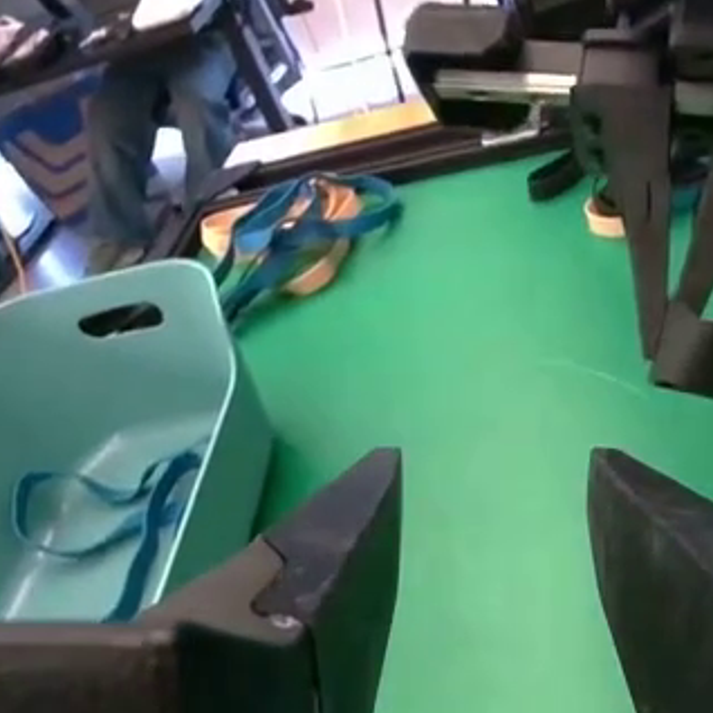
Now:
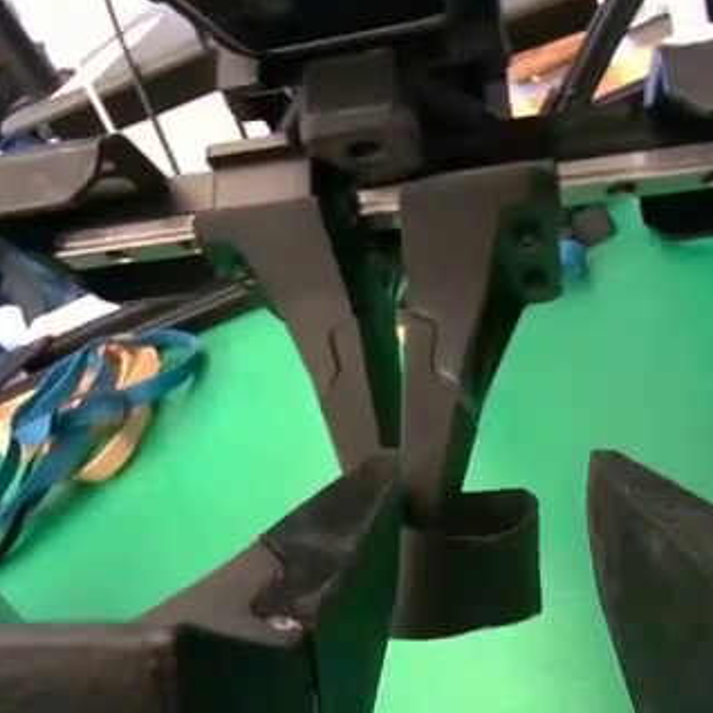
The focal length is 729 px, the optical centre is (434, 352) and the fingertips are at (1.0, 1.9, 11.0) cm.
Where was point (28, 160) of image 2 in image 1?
[453, 15]
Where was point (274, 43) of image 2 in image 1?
out of view
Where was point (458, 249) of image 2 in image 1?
out of view
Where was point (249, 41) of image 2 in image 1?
out of view
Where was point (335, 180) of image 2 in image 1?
[668, 71]
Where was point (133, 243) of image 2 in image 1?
[493, 87]
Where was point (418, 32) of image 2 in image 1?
out of view
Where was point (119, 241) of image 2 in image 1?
[482, 83]
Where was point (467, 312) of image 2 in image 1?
out of view
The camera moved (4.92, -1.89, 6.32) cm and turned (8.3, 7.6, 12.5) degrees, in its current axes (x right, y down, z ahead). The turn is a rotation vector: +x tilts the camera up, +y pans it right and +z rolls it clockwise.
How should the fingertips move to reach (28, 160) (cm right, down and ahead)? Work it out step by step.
Match in image 1: (453, 15)
Lens distortion: small
Without the rotation = (453, 15) rotated by (-8.3, -7.6, -12.5) degrees = (299, 146)
Shift in x = 299 - 28 = 271 px
Pixels from centre = 299 - 434 = -135 px
Depth = (focal length * move right - pixels from centre * move ahead) / shift = (729 * 4.92 - (-135) * 6.32) / 271 = (3586.68 - (-853.2)) / 271 = 4439.88 / 271 = 16.4 cm
Right of the camera ≈ -9.3 cm
Down from the camera ≈ -4.4 cm
From the fingertips = (right, down, depth) - fingertips = (-9.3, -4.4, 16.4) - (1.0, 1.9, 11.0) = (-10.3, -6.3, 5.4) cm
Between the fingers? no
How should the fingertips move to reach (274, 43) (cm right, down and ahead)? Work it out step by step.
Match in image 1: out of view, so can't triangulate
Depth by eye ≈ 14.1 cm
Right of the camera = (x - centre x) * depth / focal length = (274 - 434) * 14.1 / 729 = -3.1 cm
Down from the camera = (y - centre y) * depth / focal length = (43 - 352) * 14.1 / 729 = -6.0 cm
From the fingertips = (right, down, depth) - fingertips = (-3.1, -6.0, 14.1) - (1.0, 1.9, 11.0) = (-4.1, -7.9, 3.1) cm
Between the fingers? no
